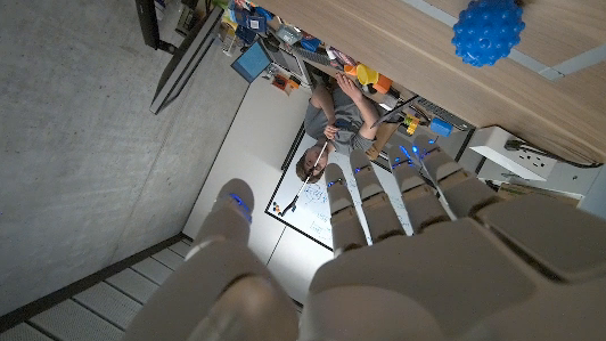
### the depth at point x=228, y=173?
~2.41 metres

### Find the depth of point x=313, y=251.
~2.34 metres

### Point x=262, y=224 — depth?
~2.39 metres

### How far into the scene is point x=246, y=154, counting from the camera?
~2.37 metres

### distance from point x=262, y=224 to point x=313, y=251?
~0.53 metres

### Can you measure point x=228, y=173 to point x=246, y=154?
~0.24 metres

